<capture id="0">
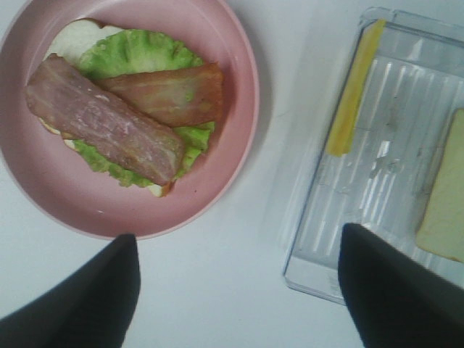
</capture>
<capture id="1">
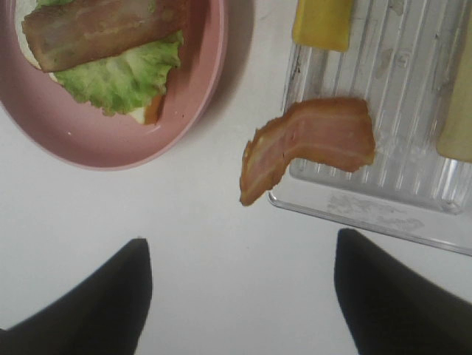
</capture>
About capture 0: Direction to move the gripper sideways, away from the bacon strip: right.
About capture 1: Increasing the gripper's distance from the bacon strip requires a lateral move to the left.
